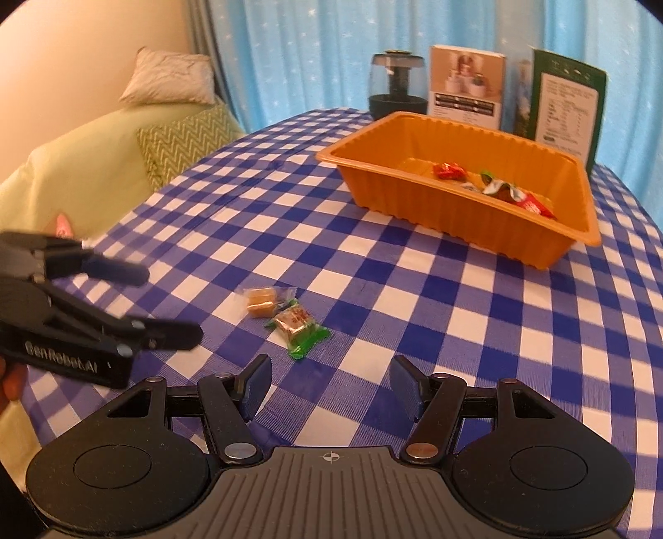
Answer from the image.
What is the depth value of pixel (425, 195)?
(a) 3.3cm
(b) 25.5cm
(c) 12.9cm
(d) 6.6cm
b
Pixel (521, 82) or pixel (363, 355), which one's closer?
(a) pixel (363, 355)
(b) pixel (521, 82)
a
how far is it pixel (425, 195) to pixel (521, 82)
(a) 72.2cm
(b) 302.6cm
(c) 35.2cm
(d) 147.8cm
c
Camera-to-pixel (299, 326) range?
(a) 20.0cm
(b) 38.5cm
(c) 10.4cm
a
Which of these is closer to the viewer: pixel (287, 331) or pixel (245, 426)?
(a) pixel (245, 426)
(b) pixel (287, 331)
a
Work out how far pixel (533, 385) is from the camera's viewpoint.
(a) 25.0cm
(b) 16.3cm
b
